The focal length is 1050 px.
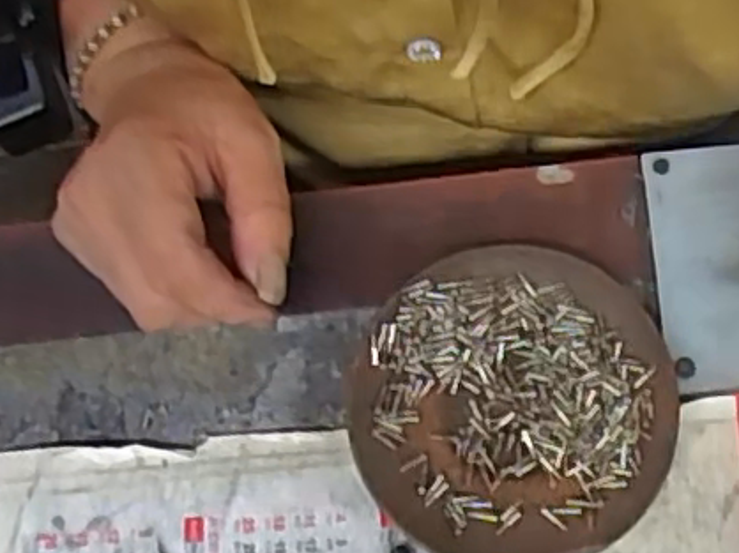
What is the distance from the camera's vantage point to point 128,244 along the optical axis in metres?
0.353

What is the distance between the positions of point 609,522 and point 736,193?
0.134 m

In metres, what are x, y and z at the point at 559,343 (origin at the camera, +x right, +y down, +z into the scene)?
(0.070, 0.025, 0.381)

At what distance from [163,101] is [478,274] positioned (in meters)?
0.127

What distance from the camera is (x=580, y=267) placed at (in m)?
0.391

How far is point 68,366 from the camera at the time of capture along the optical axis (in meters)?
0.404

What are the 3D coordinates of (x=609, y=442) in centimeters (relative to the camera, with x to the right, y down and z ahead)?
(8.6, 5.9, 36.6)

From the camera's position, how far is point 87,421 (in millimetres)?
398

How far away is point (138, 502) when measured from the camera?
15.09 inches

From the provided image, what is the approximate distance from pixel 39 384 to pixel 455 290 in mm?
160

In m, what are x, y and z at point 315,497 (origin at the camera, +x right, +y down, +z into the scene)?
(-0.020, 0.081, 0.380)

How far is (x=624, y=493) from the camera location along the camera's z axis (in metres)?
0.359

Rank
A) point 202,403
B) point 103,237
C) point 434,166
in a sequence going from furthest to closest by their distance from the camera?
point 434,166 > point 202,403 > point 103,237

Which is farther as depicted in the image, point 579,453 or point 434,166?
point 434,166

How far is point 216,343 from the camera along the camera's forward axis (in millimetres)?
404

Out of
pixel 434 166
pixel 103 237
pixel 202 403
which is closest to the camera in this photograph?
pixel 103 237

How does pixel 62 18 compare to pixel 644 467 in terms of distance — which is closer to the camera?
pixel 644 467

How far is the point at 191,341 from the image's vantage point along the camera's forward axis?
404mm

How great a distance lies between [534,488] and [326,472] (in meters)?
0.077

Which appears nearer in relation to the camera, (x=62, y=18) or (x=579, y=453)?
(x=579, y=453)

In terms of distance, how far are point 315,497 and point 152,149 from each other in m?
0.135

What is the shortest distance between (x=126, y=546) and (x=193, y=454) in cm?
4.0

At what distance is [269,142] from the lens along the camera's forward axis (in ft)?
1.241
